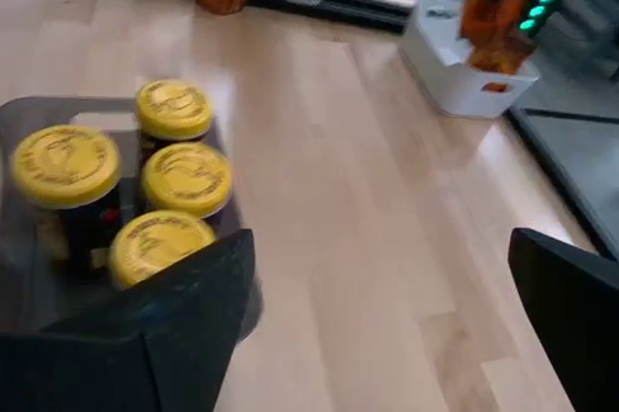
An arrow in the image starts at the yellow-lidded spice jar @ column 65, row 159 and ends at the yellow-lidded brown jar @ column 162, row 235. Ignoring vertical movement, which way does it point, left or right?
right

If a cursor moved straight across the picture from left to right, would it pass the yellow-lidded brown jar @ column 162, row 235 before the yellow-lidded spice jar @ column 65, row 159?
no

